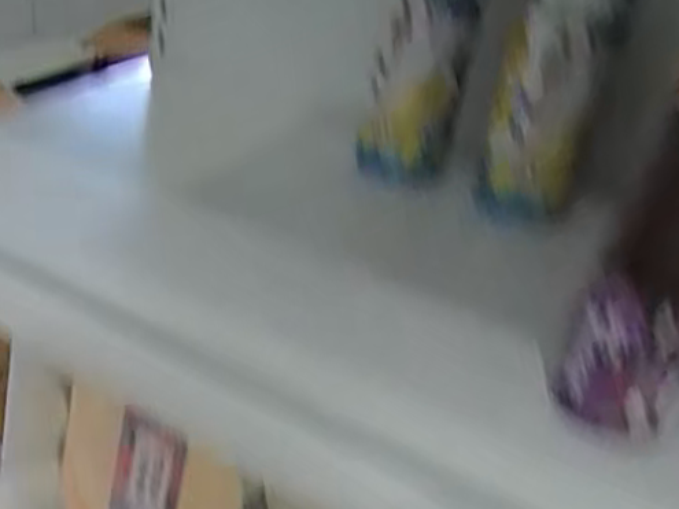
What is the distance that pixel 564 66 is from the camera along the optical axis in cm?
50.1

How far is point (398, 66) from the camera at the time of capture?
542 mm

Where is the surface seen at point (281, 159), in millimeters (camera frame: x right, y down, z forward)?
(-39, -61, 626)

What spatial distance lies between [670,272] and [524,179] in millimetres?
177

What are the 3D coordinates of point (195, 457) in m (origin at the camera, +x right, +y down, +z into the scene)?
(-0.086, 0.121, 0.561)

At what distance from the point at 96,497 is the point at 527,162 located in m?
0.363

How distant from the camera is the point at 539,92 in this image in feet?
1.669

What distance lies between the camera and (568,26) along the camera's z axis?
1.604 feet

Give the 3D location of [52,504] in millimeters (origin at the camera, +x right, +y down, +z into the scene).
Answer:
(-212, 187, 682)

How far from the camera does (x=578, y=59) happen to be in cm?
49.9

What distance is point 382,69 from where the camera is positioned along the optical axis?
1.805ft

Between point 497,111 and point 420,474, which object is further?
point 497,111

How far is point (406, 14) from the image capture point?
515mm

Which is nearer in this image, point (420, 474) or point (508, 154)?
point (420, 474)

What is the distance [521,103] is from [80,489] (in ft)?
1.304

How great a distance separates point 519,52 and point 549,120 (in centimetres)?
3.8

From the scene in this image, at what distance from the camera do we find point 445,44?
21.19 inches

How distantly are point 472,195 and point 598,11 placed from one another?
11.2 centimetres

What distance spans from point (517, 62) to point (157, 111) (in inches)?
12.55

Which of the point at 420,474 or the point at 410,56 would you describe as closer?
the point at 420,474

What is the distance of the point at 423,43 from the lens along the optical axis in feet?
1.755
